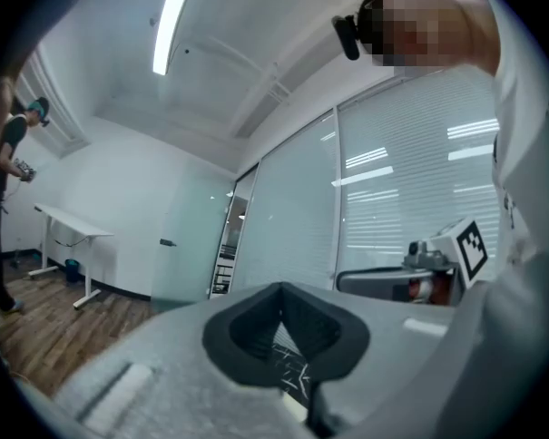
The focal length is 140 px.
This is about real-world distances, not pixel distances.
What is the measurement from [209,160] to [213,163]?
0.102 meters

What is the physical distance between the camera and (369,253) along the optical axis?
47.6 centimetres

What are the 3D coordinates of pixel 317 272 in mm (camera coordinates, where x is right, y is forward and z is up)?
(208, 631, -260)

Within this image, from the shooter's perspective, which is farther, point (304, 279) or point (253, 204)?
point (253, 204)

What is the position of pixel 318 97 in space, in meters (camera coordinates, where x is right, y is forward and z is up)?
(0.432, 1.043, 1.206)

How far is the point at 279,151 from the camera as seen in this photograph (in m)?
1.330

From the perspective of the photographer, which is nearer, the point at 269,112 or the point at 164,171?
the point at 164,171

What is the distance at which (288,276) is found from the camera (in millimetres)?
772

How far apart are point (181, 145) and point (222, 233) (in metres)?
1.621

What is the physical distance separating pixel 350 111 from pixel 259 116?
6.170ft

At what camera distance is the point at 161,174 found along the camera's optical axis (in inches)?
63.29

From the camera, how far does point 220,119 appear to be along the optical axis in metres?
2.146

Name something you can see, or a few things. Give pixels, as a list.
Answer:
- long lamp (171,26)
- white desk (75,222)

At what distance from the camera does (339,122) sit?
776mm

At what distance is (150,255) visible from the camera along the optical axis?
57.10 inches

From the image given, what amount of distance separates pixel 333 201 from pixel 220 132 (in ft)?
8.513

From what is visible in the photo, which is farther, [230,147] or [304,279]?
[230,147]

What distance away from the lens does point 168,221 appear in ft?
5.253
